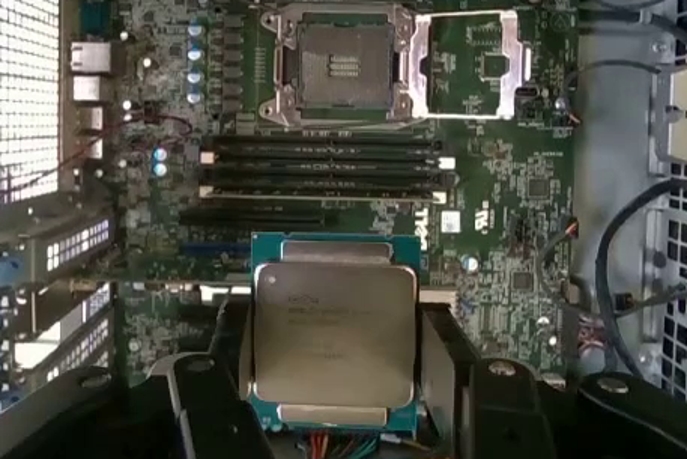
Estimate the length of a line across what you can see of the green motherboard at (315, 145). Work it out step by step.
Real size ~ 28.4 cm
Endpoints: (115, 149), (572, 141)
Apparent size = sqrt((572 - 115)**2 + (149 - 141)**2) = 457 px
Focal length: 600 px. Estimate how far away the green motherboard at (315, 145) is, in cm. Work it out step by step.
Depth = focal length * real size / apparent size = 600 * 28.4 / 457 = 37.3 cm
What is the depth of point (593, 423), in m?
0.11
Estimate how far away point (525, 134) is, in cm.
36.8
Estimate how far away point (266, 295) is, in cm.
16.0
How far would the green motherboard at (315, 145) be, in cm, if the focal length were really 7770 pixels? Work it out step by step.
Depth = focal length * real size / apparent size = 7770 * 28.4 / 457 = 482.9 cm
